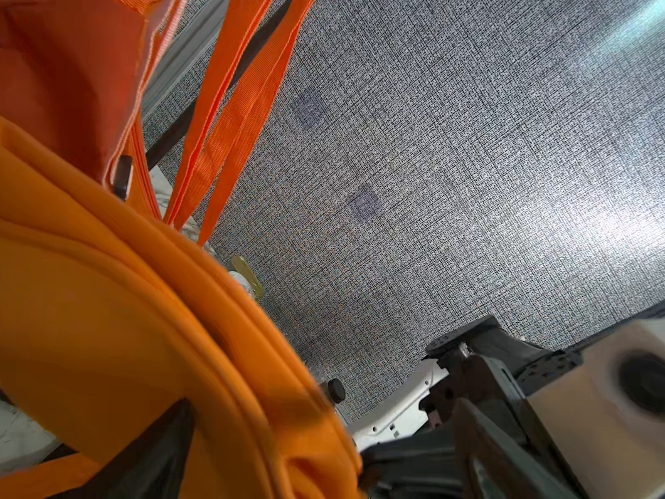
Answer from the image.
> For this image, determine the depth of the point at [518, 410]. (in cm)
14 centimetres
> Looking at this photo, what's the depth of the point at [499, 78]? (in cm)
56 centimetres
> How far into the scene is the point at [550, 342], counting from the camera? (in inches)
25 inches
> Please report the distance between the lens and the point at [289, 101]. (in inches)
24 inches
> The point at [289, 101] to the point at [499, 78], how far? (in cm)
42 centimetres
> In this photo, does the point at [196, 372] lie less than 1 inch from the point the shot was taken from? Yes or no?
No
